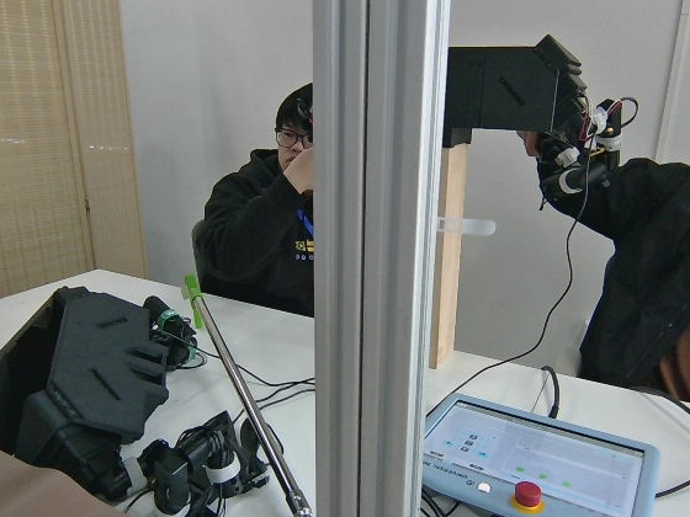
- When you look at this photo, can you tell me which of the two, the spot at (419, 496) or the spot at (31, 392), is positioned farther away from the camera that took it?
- the spot at (31, 392)
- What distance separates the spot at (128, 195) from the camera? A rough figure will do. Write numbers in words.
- two thousand four hundred one millimetres
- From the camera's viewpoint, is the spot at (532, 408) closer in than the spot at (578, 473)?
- no
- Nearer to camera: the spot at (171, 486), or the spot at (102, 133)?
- the spot at (171, 486)
